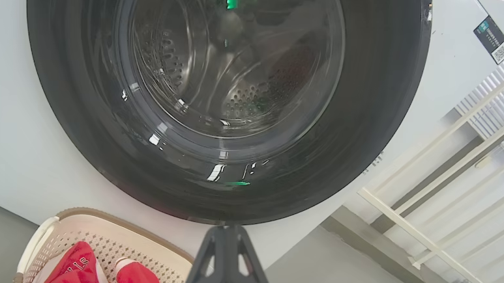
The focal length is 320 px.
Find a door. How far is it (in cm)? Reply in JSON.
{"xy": [226, 85], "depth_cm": 47.3}
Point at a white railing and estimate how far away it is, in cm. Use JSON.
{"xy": [493, 215], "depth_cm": 153.8}
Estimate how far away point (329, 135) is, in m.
0.43
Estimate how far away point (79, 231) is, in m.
0.52
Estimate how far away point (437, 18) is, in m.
0.38
